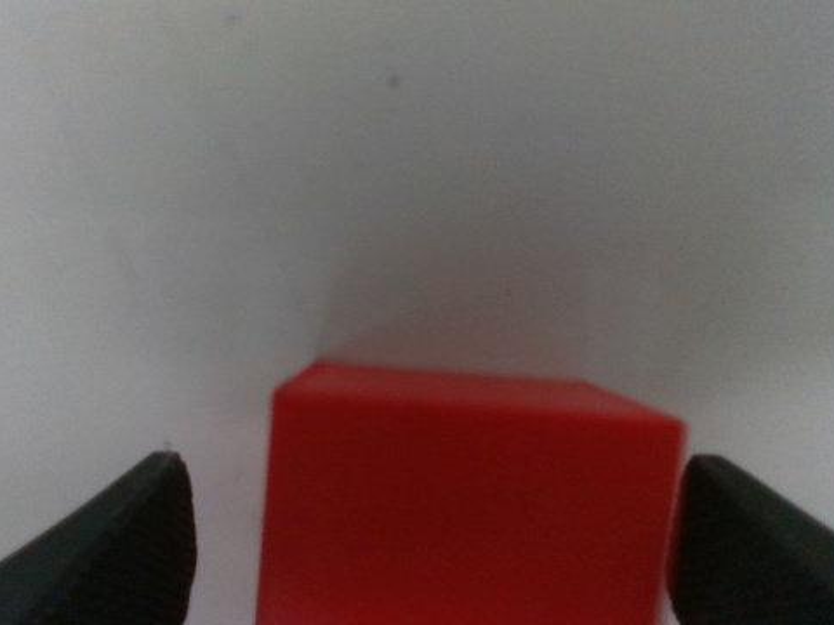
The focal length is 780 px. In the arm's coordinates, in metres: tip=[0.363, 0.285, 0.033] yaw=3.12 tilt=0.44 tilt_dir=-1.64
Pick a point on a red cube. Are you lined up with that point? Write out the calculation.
Red cube: pixel (473, 504)
Where the gripper would land: (422, 528)
Gap right in the image ≈ 0.006 m
Gap up in the image ≈ 0.006 m
Image right, in the arm's axes = (cos(yaw), sin(yaw)) = (cos(3.12), sin(3.12)) = (-1.000, 0.022)
Image up, in the arm's axes = (-sin(yaw), cos(yaw)) = (-0.022, -1.000)
Move = gap right × image right + gap up × image up = 0.006 × (-1.000, 0.022) + 0.006 × (-0.022, -1.000) = (-0.006, -0.006) m
New position = tip + move = (0.363, 0.285) + (-0.006, -0.006) = (0.357, 0.279) m
Distance to move = √((-0.006)² + (-0.006)²) = 0.008 m
Lined up (within 0.02 m)? 0.008 < 0.02, so yes
